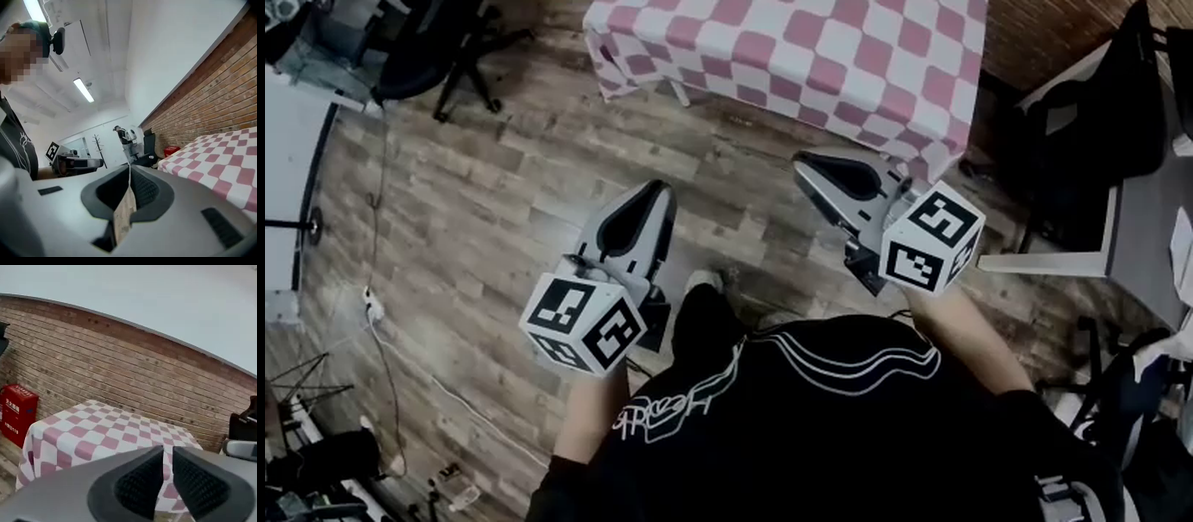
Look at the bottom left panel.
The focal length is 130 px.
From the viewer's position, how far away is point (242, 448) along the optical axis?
0.500ft

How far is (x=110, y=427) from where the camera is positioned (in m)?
0.691

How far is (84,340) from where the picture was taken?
1.193 meters

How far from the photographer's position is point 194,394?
1101mm

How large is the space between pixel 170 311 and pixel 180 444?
1017 millimetres

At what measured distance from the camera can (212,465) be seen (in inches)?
2.65

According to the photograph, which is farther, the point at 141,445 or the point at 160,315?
the point at 160,315

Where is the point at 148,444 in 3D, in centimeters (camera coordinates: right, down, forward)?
(9.0, 24.7, 61.9)

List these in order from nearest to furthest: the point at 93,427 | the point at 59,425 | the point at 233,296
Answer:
the point at 59,425
the point at 93,427
the point at 233,296

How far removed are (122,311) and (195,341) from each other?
664 mm

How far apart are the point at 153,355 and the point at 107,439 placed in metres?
0.824

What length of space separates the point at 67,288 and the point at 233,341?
1.643 metres

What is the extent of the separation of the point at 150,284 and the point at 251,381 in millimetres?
1440

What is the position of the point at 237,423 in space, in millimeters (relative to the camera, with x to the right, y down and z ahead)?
(862, 271, 808)

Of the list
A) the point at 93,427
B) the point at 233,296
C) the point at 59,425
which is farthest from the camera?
the point at 233,296

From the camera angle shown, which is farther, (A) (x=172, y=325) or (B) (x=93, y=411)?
(A) (x=172, y=325)

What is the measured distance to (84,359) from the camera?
1211 mm

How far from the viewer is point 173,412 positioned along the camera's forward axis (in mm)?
1148

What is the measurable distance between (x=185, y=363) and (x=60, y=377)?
119.8 centimetres

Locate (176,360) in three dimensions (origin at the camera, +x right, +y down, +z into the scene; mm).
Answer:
(420, -301, 1089)

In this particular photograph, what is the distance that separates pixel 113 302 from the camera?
0.984 m

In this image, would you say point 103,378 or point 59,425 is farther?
point 103,378

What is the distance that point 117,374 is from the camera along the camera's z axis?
118.0cm
